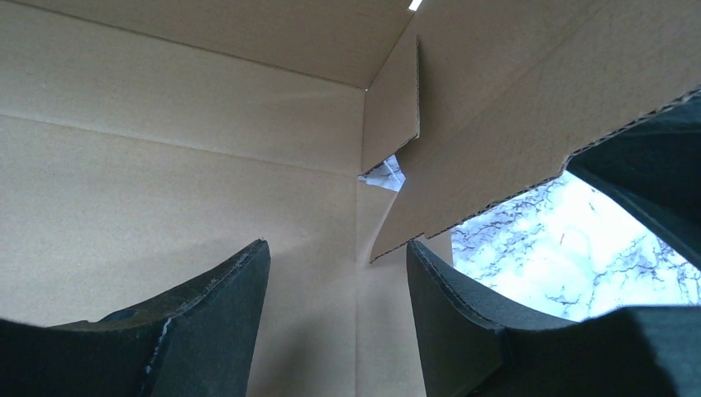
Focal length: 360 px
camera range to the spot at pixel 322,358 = 16.7 centimeters
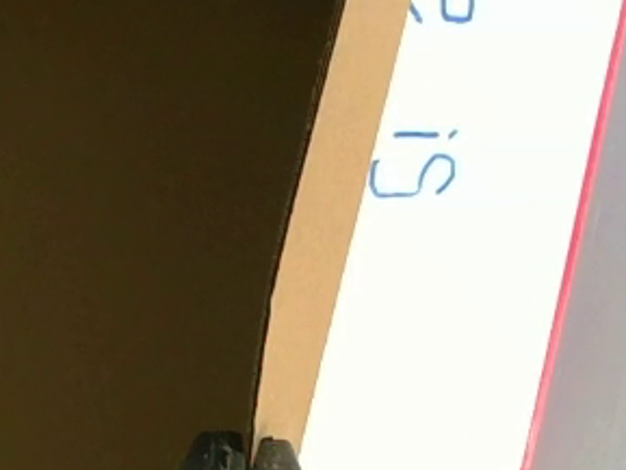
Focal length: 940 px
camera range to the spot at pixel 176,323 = 20.0 centimeters
